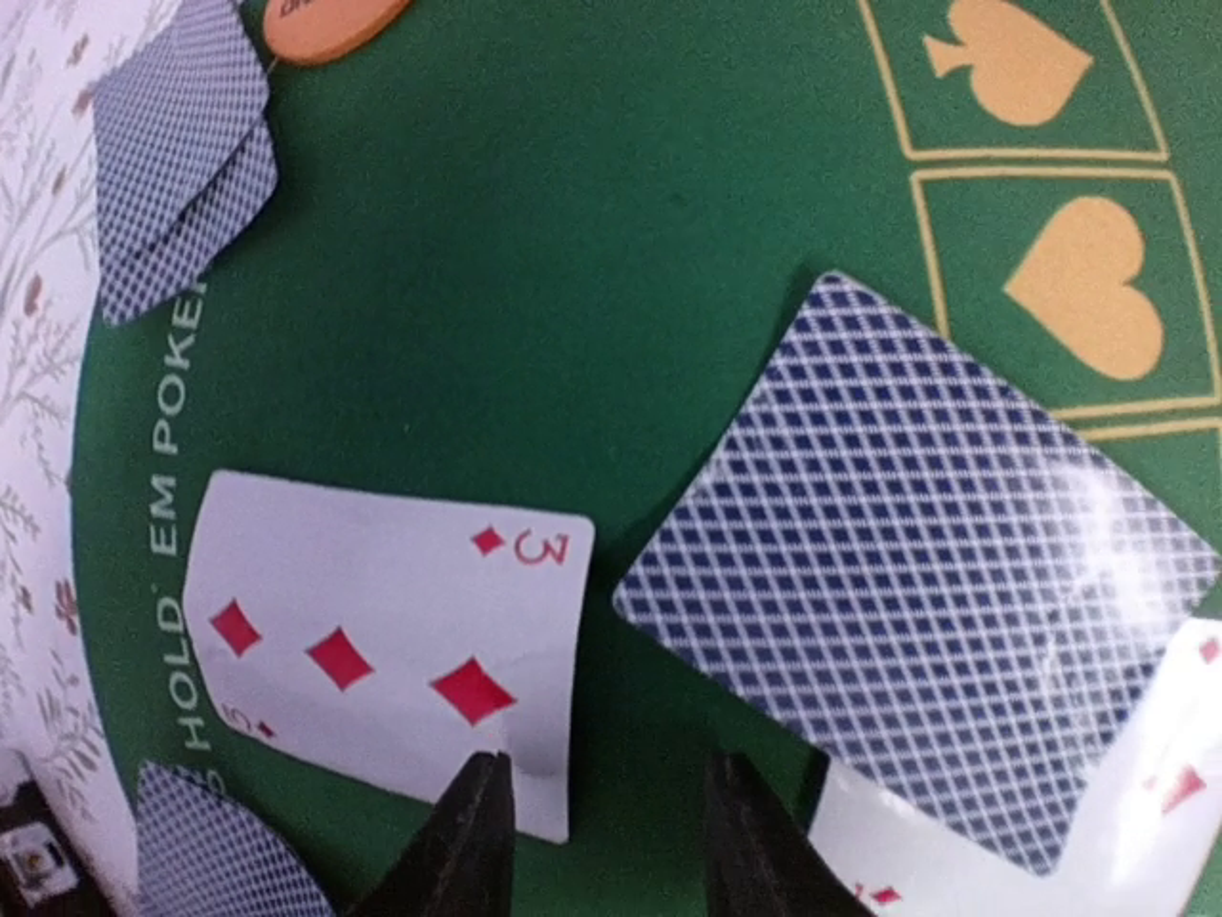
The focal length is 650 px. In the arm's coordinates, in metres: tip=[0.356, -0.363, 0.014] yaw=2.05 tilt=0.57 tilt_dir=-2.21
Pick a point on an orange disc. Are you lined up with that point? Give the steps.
Orange disc: pixel (302, 29)
Spot straight below the gripper: (620, 762)
Gap right in the image ≈ -0.075 m
Gap up in the image ≈ 0.154 m
Image right, in the arm's axes = (cos(yaw), sin(yaw)) = (cos(2.05), sin(2.05)) = (-0.461, 0.887)
Image up, in the arm's axes = (-sin(yaw), cos(yaw)) = (-0.887, -0.461)
Move = gap right · image right + gap up · image up = -0.075 · (-0.461, 0.887) + 0.154 · (-0.887, -0.461) = (-0.102, -0.138) m
Target = tip + move = (0.356, -0.363) + (-0.102, -0.138) = (0.254, -0.501) m
Distance to move = √((-0.102)² + (-0.138)²) = 0.172 m
Lined up (within 0.02 m)? 0.172 ≥ 0.02, so no
